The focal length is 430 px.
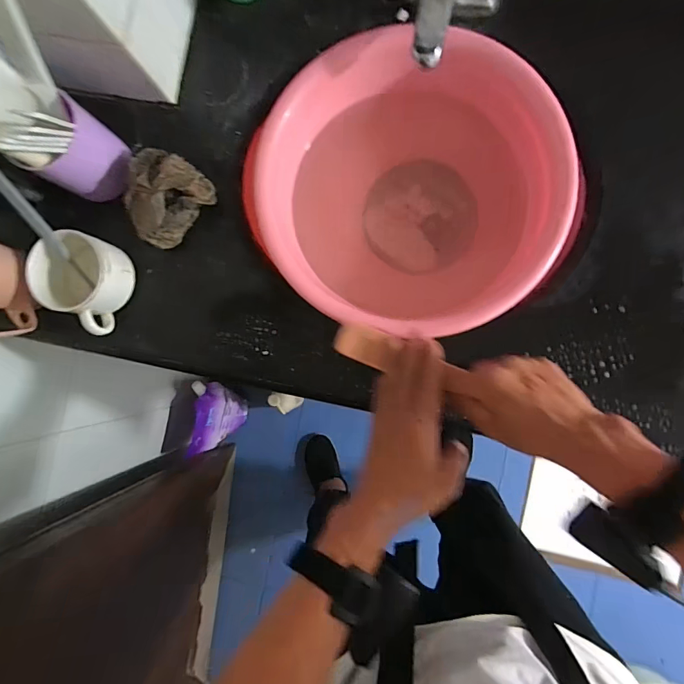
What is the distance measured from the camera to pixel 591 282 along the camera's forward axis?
1.490 ft

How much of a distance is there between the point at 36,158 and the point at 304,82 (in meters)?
0.291

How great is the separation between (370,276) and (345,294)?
42mm

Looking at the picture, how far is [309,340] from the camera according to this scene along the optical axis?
48.2 centimetres

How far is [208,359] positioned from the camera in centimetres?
51.5

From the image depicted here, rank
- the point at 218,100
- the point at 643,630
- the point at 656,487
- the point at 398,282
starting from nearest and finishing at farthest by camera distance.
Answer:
1. the point at 656,487
2. the point at 218,100
3. the point at 398,282
4. the point at 643,630

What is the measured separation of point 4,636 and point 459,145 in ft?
2.686

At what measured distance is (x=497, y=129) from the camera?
20.23 inches

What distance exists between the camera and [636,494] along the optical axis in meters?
0.309

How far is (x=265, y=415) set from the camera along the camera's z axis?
125.5 centimetres

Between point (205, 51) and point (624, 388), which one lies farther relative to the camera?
point (205, 51)

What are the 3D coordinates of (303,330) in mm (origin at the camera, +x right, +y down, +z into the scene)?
(-43, -13, 482)

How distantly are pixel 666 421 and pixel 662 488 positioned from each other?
0.605ft

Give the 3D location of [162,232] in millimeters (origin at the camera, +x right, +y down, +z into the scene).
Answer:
(-199, -121, 474)

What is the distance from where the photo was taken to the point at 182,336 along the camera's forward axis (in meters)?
0.517

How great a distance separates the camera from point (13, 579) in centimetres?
51.6

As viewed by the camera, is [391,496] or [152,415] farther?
[152,415]

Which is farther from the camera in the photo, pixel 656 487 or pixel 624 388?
pixel 624 388

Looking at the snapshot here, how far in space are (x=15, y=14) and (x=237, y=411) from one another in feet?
3.168

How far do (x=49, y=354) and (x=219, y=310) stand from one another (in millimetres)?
376

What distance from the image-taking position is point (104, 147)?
1.515ft

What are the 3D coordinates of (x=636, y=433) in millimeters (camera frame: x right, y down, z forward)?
(222, 69, 322)

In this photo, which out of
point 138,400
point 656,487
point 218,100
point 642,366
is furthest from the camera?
point 138,400
